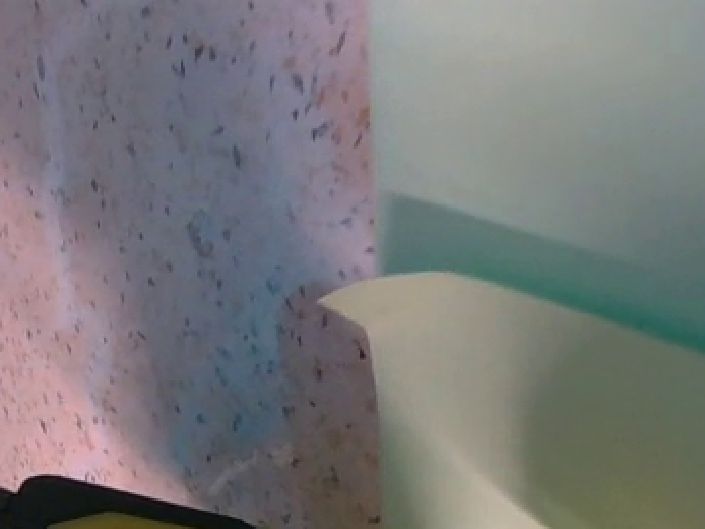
What's farther from the viewpoint: the surface at (141, 483) or the surface at (151, 511)?
a: the surface at (141, 483) b: the surface at (151, 511)
a
Quick one: depth of the surface at (319, 519)?
a: 0.031 m b: 0.307 m c: 0.143 m d: 0.067 m
c
Please report the distance between the lens and the surface at (494, 198).
a: 0.021 m b: 0.059 m c: 0.099 m d: 0.035 m
c
The surface at (76, 326) is further than the surface at (291, 116) by how much?
a: 0.079 m b: 0.126 m
a
